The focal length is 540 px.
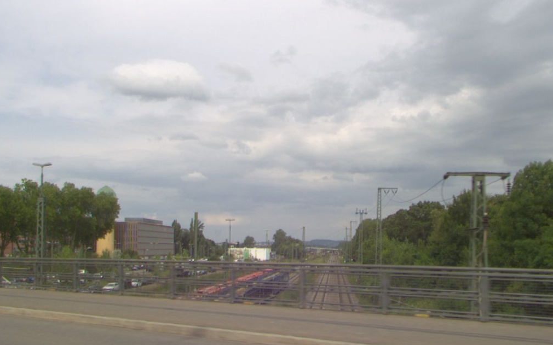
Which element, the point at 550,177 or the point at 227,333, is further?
the point at 550,177

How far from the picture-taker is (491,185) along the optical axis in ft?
82.7

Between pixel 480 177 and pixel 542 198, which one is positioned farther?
pixel 542 198

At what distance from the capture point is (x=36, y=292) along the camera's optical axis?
16258 millimetres

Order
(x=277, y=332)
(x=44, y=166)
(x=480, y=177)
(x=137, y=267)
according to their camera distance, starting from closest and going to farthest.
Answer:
1. (x=277, y=332)
2. (x=137, y=267)
3. (x=480, y=177)
4. (x=44, y=166)

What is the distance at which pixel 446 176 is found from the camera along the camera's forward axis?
902 inches

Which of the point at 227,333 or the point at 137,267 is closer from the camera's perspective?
the point at 227,333

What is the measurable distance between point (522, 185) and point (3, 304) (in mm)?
55405

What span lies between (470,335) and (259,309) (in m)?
5.02

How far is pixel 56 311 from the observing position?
11.8 meters

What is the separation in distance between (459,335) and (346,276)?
333cm

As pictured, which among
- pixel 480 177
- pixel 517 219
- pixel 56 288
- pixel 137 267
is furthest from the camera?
pixel 517 219

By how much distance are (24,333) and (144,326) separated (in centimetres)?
215

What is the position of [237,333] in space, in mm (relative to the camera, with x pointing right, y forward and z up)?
(-682, 9145, -2692)

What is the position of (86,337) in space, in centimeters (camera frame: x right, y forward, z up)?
(-335, 923, -280)

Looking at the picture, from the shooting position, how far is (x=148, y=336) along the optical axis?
956 cm

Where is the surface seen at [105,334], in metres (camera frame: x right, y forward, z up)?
(-3.15, 9.60, -2.87)

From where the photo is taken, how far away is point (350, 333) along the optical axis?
911cm

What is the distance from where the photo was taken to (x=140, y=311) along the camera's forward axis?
11913 mm

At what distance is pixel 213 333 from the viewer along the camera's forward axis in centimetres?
933

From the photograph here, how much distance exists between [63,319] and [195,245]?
207ft

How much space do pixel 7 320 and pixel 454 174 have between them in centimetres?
1755

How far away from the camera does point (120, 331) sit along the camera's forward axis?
10088 mm
